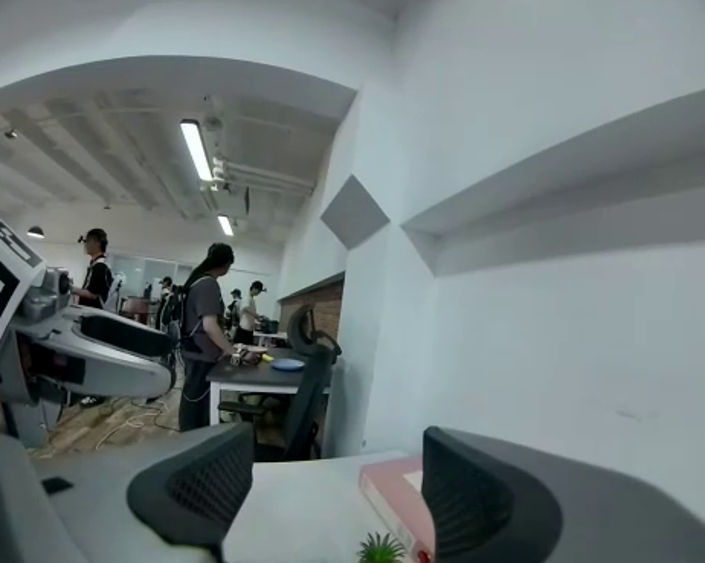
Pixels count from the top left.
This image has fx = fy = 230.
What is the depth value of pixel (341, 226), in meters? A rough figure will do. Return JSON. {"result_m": 1.0}
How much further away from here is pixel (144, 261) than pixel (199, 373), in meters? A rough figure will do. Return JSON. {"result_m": 2.5}
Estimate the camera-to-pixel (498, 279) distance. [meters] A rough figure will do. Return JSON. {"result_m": 0.6}
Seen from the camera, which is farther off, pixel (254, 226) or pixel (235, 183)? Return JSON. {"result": "pixel (254, 226)"}
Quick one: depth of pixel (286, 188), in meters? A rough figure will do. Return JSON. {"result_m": 3.1}
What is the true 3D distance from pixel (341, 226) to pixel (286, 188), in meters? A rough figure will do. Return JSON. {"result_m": 2.5}
